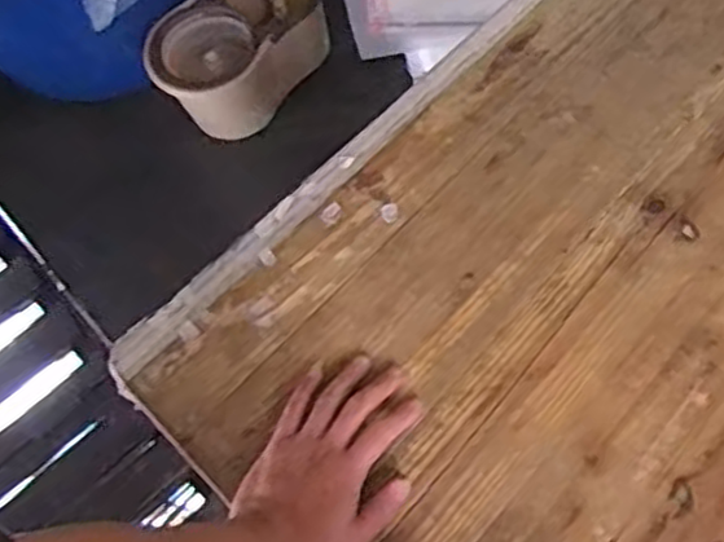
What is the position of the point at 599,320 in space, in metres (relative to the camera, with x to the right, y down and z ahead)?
(0.205, 0.043, 0.708)

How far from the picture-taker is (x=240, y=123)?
1.68 meters

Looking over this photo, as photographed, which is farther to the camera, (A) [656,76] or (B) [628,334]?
(A) [656,76]

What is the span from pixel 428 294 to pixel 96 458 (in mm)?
955

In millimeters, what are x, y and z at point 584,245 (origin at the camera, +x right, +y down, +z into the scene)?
(203, -23, 737)

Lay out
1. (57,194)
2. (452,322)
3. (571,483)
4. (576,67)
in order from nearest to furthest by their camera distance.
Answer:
(571,483) → (452,322) → (576,67) → (57,194)

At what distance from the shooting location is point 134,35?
5.461ft

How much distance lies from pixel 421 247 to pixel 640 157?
8.95 inches

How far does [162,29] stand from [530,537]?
1.25 metres

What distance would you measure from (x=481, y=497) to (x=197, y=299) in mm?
303

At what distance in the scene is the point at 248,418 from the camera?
735mm

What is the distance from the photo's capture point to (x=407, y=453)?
703mm

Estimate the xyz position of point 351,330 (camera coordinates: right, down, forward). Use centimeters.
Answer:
(-0.6, 5.0, 74.7)

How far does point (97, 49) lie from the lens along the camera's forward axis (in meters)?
1.67

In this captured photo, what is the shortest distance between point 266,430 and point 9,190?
127.7 cm

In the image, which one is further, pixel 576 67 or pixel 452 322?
pixel 576 67

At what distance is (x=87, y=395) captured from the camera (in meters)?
1.55

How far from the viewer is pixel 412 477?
0.69 meters

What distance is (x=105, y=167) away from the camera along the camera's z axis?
5.915 feet

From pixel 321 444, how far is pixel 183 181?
119.6 centimetres

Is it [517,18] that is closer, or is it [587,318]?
[587,318]

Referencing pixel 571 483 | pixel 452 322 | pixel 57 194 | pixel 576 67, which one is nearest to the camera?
pixel 571 483

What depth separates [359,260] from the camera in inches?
30.55
